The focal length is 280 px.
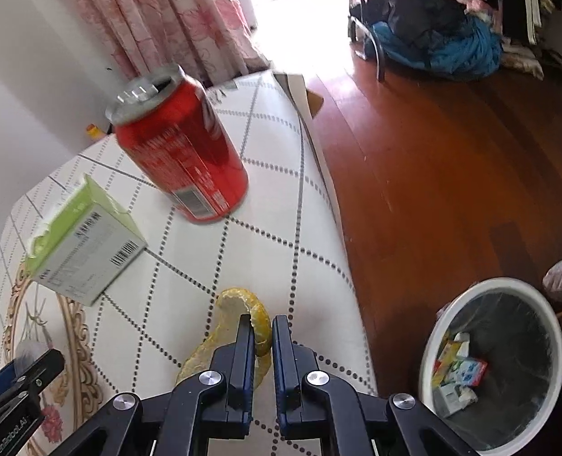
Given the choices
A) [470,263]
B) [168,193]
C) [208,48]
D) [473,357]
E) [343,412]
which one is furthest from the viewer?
[208,48]

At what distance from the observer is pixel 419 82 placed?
901mm

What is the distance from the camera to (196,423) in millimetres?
55

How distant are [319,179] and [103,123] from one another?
1282mm

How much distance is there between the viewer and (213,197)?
19.3cm

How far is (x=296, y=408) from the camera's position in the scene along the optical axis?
6.8 cm

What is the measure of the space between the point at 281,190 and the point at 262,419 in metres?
0.167

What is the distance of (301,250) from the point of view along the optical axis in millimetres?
192

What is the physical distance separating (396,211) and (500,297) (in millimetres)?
394

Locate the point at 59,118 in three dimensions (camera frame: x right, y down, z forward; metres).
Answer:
(-0.837, -0.453, 0.761)

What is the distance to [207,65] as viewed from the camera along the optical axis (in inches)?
40.99

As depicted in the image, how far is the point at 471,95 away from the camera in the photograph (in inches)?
32.43

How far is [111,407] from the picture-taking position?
0.054m

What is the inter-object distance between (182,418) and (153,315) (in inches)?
6.19

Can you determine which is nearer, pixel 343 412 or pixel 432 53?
pixel 343 412

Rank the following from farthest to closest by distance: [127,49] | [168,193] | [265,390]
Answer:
[127,49]
[168,193]
[265,390]

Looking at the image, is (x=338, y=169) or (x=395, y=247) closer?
(x=395, y=247)

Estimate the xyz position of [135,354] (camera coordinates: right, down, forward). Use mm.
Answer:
(-113, 97, 180)

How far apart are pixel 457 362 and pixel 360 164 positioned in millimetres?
571

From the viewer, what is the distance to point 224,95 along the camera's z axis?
1.026ft

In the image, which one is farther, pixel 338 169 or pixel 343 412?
pixel 338 169

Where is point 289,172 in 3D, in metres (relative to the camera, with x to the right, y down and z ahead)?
(0.007, -0.046, 0.228)

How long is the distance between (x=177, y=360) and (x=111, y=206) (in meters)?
0.132
